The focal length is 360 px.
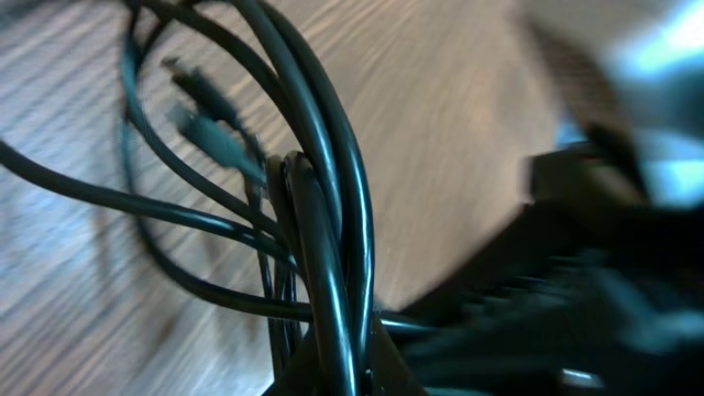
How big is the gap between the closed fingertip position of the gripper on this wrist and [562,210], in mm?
70

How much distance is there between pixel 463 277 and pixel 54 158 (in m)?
0.213

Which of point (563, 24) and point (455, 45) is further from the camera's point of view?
point (455, 45)

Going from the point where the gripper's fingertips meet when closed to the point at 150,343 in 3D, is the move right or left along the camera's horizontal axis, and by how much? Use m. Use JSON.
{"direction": "left", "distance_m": 0.112}

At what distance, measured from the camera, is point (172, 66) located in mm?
239

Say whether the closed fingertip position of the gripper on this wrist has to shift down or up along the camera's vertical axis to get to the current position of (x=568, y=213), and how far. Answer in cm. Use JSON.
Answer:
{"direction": "up", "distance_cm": 2.9}

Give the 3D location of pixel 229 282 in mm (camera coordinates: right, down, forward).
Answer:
(-80, 54, 232)

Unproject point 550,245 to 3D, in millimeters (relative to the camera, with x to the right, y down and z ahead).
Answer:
(55, 13, 100)

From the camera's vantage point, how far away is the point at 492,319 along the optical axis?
0.095 meters

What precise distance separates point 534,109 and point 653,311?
0.616 meters

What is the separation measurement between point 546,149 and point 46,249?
661 mm

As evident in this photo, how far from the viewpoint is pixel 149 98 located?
22.5cm

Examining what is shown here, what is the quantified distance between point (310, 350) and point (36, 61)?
23.1 cm

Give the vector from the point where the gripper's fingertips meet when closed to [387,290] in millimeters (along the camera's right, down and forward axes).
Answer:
(32, 48, 222)

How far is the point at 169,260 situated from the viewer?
8.37 inches

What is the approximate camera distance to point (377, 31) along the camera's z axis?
387mm

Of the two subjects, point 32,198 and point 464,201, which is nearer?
point 32,198

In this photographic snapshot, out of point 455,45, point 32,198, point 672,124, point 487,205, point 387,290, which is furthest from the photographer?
point 455,45

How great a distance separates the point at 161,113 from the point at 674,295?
0.841 ft

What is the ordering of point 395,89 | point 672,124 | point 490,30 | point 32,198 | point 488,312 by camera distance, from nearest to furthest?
point 672,124
point 488,312
point 32,198
point 395,89
point 490,30

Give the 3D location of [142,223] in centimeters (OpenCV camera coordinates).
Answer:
(-12.3, 1.5, 20.8)

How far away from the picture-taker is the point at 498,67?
0.560 m

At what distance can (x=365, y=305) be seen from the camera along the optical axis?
0.215 ft

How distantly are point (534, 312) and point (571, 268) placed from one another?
0.016m

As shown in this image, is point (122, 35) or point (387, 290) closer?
point (122, 35)

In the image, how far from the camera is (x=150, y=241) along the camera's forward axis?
0.208 meters

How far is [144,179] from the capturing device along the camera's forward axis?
21.3cm
